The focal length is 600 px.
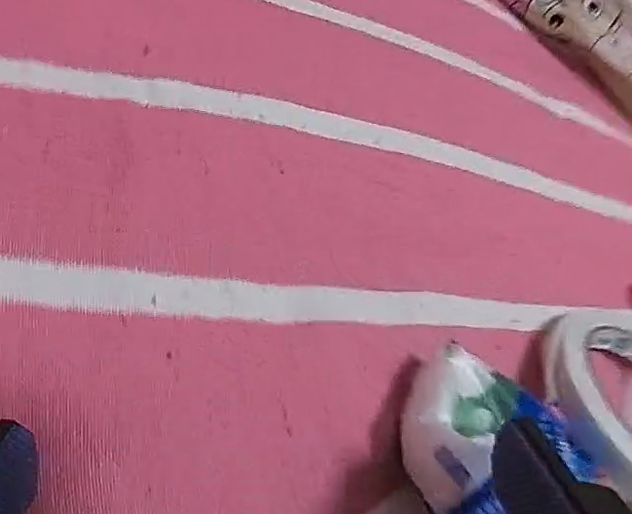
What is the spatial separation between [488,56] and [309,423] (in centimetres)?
22.6

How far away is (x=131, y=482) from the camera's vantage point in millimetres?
113

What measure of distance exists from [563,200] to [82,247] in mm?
215

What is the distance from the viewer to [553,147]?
11.10 inches

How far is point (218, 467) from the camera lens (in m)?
0.124

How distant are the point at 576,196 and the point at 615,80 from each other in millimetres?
141

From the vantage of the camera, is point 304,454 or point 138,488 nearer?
point 138,488

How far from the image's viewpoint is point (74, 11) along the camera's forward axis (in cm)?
16.3

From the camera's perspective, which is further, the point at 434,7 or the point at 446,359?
the point at 434,7

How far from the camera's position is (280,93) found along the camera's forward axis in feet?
0.628

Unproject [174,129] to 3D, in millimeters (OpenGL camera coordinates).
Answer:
(-39, 36, -162)

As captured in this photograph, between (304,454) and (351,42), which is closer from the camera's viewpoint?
(304,454)

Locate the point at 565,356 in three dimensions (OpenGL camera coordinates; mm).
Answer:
(83, -32, -186)

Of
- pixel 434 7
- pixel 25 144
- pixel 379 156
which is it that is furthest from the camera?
pixel 434 7

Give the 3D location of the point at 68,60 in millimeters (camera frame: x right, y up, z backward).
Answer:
(-69, 56, -154)

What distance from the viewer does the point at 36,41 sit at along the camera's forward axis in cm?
15.1

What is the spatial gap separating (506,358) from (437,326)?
1.25 inches

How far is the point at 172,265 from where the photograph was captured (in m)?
0.142

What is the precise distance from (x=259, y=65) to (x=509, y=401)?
130 millimetres

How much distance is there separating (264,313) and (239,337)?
10 millimetres

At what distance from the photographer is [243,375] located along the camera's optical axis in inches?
5.44

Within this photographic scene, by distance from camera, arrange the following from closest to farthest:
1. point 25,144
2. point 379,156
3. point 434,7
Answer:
point 25,144, point 379,156, point 434,7

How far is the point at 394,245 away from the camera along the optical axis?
186mm
